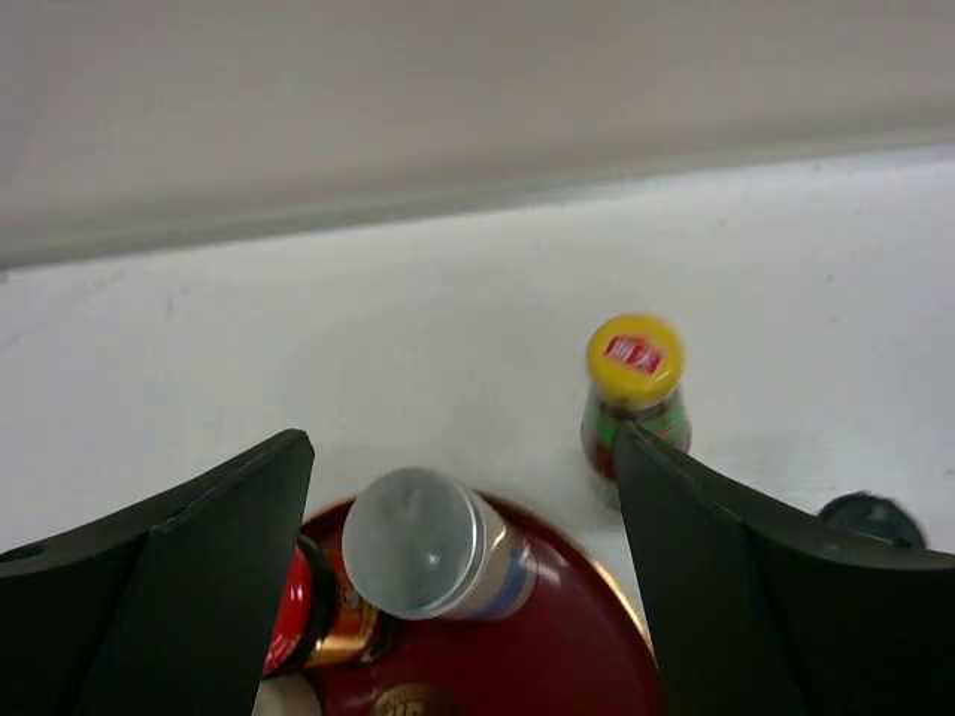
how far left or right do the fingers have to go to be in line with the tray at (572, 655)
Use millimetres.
Best guess: 58 mm right.
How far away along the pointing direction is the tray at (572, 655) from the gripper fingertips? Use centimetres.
Around 0.5 cm forward.
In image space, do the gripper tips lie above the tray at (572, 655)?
Yes.
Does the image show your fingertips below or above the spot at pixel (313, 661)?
The fingertips appear above the spot at pixel (313, 661) in the image.
